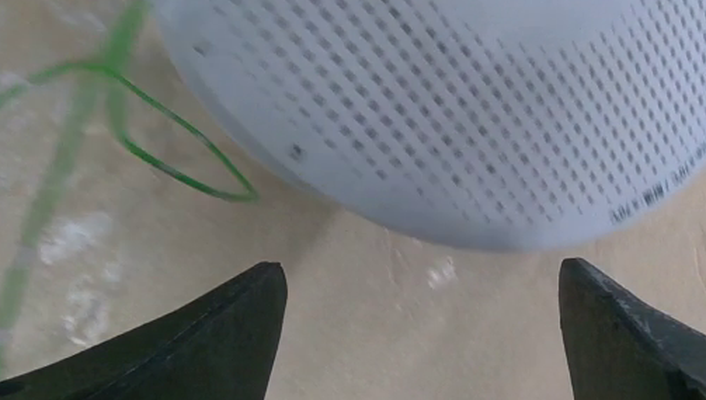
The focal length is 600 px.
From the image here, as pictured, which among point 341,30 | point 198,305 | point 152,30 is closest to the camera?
point 198,305

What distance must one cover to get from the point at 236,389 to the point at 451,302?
12.2cm

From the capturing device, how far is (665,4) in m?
0.163

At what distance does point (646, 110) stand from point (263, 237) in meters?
0.128

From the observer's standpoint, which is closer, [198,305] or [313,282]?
[198,305]

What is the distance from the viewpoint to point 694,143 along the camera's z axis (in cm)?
17.0

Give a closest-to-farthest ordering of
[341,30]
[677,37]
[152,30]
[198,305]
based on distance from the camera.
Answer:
1. [198,305]
2. [341,30]
3. [677,37]
4. [152,30]

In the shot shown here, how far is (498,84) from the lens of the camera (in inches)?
5.96

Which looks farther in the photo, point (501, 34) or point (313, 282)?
point (313, 282)

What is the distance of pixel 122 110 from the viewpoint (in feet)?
0.632

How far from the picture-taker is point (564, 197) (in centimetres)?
15.9

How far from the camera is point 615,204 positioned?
0.539 feet

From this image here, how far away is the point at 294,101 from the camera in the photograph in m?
0.139

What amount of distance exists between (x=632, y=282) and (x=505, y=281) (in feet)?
0.210

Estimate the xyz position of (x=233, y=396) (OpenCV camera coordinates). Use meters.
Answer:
(-0.021, 0.036, 0.119)

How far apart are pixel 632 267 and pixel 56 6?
0.231 metres

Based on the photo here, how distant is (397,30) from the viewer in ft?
0.470

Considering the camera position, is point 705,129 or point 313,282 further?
point 313,282

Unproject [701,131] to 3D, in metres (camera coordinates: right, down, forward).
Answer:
(0.107, -0.021, 0.170)

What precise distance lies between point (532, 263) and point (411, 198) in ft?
0.351

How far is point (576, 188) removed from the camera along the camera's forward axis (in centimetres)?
16.0

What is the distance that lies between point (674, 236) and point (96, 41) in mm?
237

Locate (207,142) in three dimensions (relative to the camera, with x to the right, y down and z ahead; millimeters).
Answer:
(-45, -18, 200)
